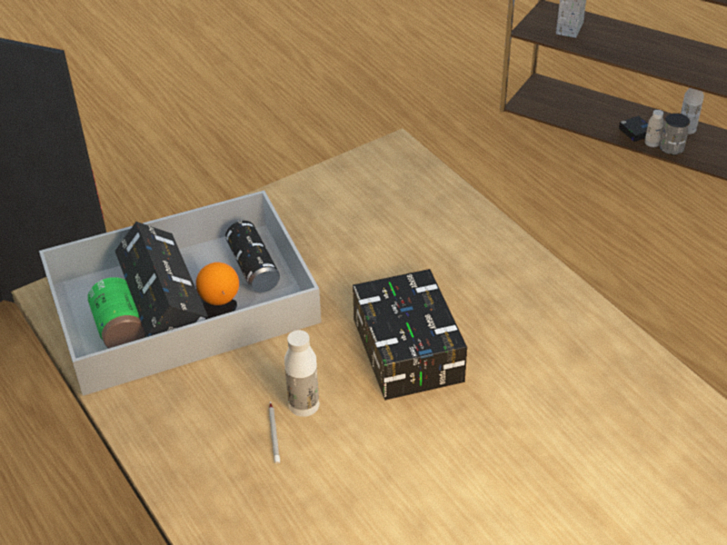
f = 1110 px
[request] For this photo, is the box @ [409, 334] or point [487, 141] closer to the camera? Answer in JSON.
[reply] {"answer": "box @ [409, 334]"}
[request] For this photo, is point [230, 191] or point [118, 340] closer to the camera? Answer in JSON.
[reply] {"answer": "point [118, 340]"}
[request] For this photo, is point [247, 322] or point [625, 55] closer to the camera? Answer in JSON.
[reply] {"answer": "point [247, 322]"}
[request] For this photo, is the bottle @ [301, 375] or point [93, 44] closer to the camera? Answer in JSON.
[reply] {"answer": "bottle @ [301, 375]"}
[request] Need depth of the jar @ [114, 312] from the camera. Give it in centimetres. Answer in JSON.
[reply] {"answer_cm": 168}
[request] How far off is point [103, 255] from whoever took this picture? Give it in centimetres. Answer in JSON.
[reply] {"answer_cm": 183}
